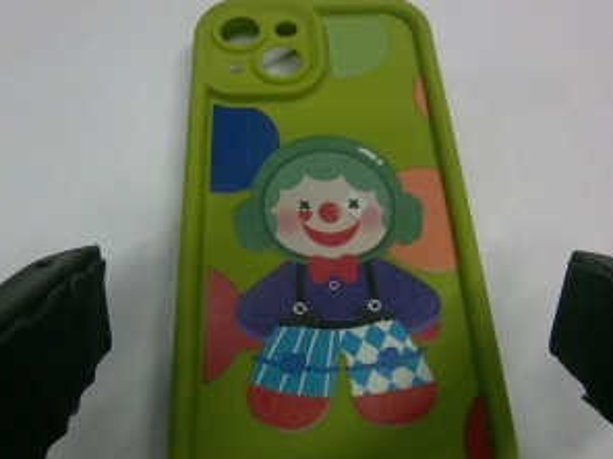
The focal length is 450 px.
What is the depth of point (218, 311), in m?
0.109
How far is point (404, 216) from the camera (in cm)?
11.8
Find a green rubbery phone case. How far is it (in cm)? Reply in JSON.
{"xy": [340, 395], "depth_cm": 10.1}
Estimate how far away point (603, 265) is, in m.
0.069
